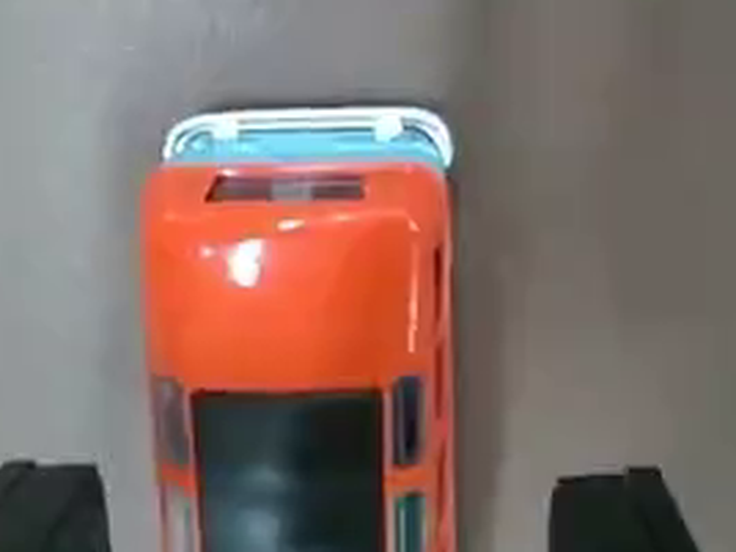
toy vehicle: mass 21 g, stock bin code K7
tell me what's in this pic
A shiny toy vehicle, orange with a light blue and white end, sits on a plain grey surface between two black gripper fingers.

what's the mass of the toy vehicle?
The toy vehicle's mass is 21 g.

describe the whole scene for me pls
A glossy orange toy vehicle with a dark panel on top and a light blue and white end lies on a grey-brown surface. Black gripper fingers show at the bottom left and bottom right, one on each side of it. Nothing else is on the surface in view.

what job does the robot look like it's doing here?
It looks like the gripper is lining up to grab a toy vehicle, though it hasn't closed on it yet.

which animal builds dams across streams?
The beaver

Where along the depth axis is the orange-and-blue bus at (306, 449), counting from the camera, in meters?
0.163

